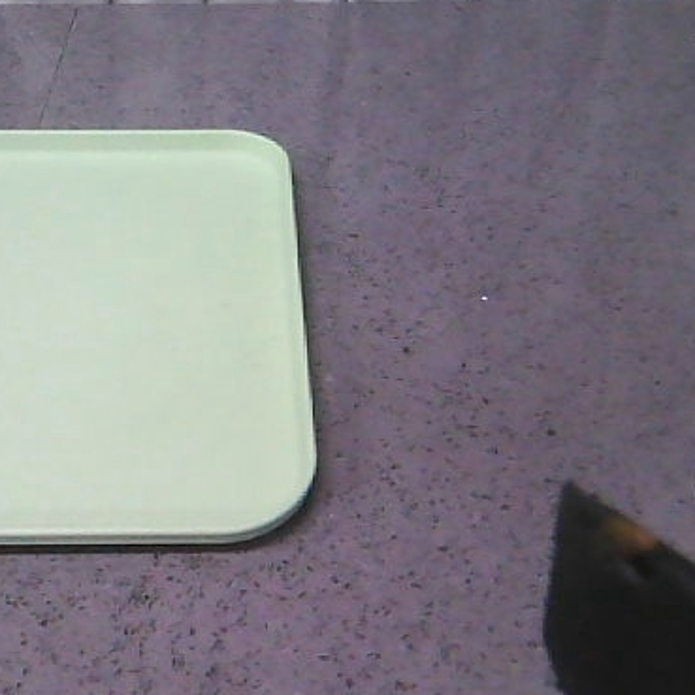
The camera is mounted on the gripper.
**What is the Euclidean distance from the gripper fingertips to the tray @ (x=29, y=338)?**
Estimated at 29.4 cm.

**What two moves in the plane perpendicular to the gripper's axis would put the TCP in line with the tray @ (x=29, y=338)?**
You'd move 8.9 cm left and 7.2 cm down.

